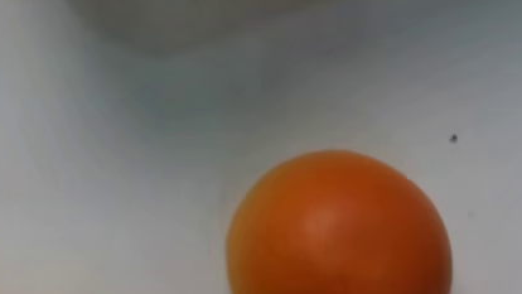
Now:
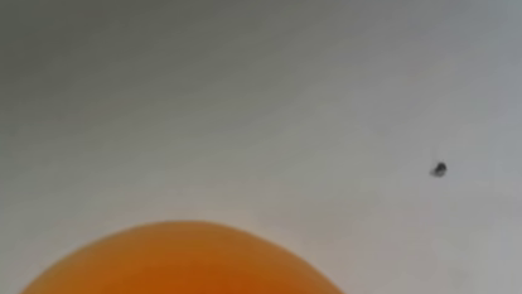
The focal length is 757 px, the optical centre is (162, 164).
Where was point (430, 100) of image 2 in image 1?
[462, 81]
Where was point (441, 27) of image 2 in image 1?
[465, 45]
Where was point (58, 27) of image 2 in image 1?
[278, 51]
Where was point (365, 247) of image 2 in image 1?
[433, 157]
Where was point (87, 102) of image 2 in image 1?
[292, 86]
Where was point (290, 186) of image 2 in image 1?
[393, 125]
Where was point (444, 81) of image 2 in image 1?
[469, 71]
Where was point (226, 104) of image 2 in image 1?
[359, 85]
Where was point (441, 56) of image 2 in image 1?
[466, 59]
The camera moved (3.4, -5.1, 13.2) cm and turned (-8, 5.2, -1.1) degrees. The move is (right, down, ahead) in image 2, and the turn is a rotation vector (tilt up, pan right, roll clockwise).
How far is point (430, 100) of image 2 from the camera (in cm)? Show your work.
Same point in image 1: (462, 81)
Lens distortion: small
With the camera's turn undone = (462, 81) rotated by (8, -5.2, 1.1) degrees = (394, -19)
Shift in y = -19 − 100 = -119 px
Pixels from centre = -19 − 164 = -183 px
Depth = (focal length × move down − pixels from centre × move ahead) / shift = (757 × (-5.1) − (-183) × 13.2) / (-119) = (-3860.7 − (-2415.6)) / (-119) = -1445.1 / (-119) = 12.1 cm
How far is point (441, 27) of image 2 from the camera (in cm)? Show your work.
Same point in image 1: (465, 45)
Lens distortion: small
With the camera's turn undone = (465, 45) rotated by (8, -5.2, 1.1) degrees = (399, -56)
Shift in y = -56 − 27 = -83 px
Pixels from centre = -56 − 164 = -220 px
Depth = (focal length × move down − pixels from centre × move ahead) / shift = (757 × (-5.1) − (-220) × 13.2) / (-83) = (-3860.7 − (-2904)) / (-83) = -956.7 / (-83) = 11.5 cm
